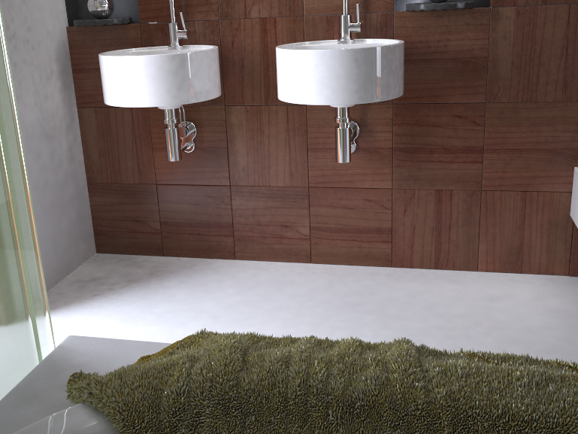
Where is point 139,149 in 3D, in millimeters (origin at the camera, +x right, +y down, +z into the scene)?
(-605, -273, 2665)

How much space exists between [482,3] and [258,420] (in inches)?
74.5

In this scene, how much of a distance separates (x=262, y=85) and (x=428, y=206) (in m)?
0.76

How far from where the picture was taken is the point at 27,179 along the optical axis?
110cm

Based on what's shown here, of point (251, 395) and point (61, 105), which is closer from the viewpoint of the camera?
point (251, 395)

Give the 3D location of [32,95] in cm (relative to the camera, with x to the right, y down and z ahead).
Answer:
(-92, -44, 236)

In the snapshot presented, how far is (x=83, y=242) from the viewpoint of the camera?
2756 mm

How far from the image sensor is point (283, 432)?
92 centimetres

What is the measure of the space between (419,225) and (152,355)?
5.22 feet

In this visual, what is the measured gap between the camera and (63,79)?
8.39 feet

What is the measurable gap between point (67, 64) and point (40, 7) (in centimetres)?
26

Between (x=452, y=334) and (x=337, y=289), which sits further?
(x=337, y=289)

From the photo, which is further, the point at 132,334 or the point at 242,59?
the point at 242,59

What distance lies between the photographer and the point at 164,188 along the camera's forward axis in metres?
2.70

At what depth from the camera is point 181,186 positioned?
8.79 feet

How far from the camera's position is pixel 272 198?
262 centimetres

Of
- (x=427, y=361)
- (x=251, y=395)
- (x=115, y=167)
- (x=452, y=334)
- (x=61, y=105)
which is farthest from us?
(x=115, y=167)

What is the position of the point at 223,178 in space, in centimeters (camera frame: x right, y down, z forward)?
(-26, -15, 263)

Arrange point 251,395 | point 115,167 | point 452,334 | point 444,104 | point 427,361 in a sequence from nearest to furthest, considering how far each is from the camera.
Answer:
point 251,395 → point 427,361 → point 452,334 → point 444,104 → point 115,167

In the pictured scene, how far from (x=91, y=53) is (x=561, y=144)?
177 centimetres

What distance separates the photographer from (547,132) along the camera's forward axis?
2.33 meters

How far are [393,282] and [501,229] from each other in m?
0.44

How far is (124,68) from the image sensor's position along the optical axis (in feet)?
7.00
